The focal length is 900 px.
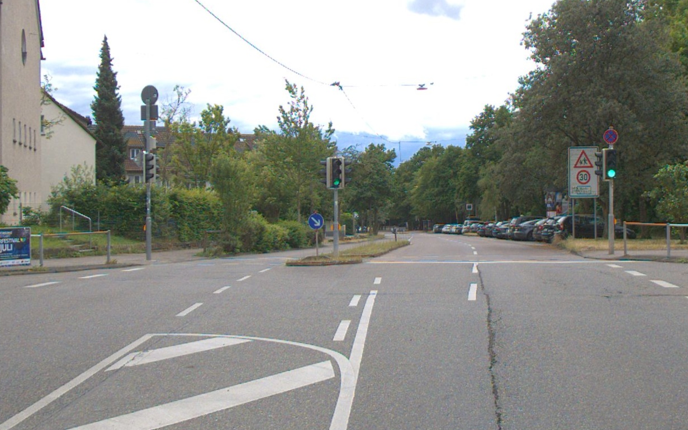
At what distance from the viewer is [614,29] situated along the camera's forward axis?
3429 cm

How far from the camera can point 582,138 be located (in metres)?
40.8

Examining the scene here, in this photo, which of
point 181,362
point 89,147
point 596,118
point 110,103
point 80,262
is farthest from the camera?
point 110,103

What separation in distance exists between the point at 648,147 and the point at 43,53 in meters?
30.1

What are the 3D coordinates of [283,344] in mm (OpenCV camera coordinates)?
(-626, 1279, 9437)

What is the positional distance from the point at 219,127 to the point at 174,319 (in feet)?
183

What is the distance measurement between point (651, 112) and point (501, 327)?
27.0 metres

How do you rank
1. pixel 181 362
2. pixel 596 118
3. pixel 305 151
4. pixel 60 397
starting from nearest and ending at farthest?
pixel 60 397 → pixel 181 362 → pixel 596 118 → pixel 305 151

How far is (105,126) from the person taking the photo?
78.0m

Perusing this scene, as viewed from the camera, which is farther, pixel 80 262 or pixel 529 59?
pixel 529 59

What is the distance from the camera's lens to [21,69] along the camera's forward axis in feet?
127

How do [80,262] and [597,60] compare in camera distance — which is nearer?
[80,262]

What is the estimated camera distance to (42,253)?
88.0ft

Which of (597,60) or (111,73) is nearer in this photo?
(597,60)

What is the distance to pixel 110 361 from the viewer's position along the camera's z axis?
8.64 meters

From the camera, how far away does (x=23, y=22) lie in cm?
3952

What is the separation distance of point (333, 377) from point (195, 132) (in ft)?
197

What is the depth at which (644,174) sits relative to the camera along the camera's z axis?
36.4 m

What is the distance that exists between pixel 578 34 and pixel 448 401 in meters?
32.5

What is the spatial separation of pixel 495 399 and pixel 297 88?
4308cm

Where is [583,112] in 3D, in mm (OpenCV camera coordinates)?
(9377, -3815, 34965)

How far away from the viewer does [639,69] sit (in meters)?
34.5

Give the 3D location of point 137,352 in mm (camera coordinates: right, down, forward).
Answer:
(-2050, 1300, 9093)
